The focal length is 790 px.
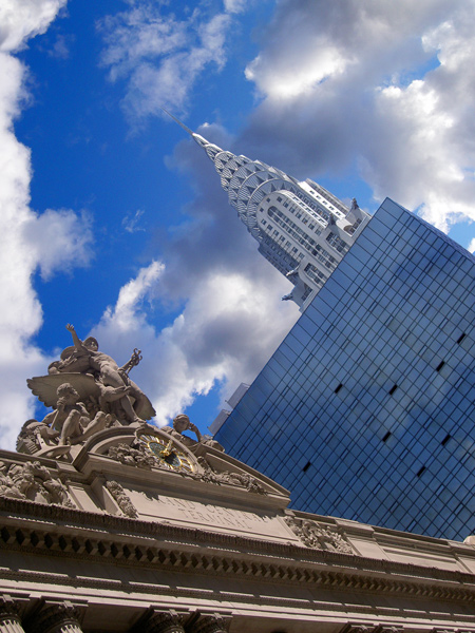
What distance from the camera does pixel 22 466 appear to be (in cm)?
2361

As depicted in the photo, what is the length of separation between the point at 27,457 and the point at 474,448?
59.9 meters

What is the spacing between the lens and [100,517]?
22.3 meters

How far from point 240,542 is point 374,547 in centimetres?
1024

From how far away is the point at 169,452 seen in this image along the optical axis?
30.2 m

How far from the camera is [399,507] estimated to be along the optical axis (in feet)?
262

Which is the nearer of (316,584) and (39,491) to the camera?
(39,491)

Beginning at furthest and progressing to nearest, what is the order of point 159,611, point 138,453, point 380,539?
point 380,539 > point 138,453 > point 159,611

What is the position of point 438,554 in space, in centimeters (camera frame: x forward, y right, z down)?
(3778, 964, 1142)

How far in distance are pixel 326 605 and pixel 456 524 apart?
50.7 m

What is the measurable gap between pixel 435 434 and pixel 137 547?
202 ft

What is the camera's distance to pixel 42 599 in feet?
65.0

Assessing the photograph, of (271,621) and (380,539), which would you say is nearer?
(271,621)

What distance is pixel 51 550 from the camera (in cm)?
2125

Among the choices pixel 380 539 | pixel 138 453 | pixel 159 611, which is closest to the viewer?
pixel 159 611

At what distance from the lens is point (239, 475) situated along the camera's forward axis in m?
31.4

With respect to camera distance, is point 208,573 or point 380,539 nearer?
point 208,573

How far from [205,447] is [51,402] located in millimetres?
6577

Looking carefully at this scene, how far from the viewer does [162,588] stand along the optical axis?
75.7 feet

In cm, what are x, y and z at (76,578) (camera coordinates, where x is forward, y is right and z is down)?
(2120, -433, 706)

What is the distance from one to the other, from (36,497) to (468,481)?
198 ft

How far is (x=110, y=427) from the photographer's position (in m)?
29.2

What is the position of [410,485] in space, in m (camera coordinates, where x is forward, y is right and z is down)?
(79.94, 17.51, 17.19)
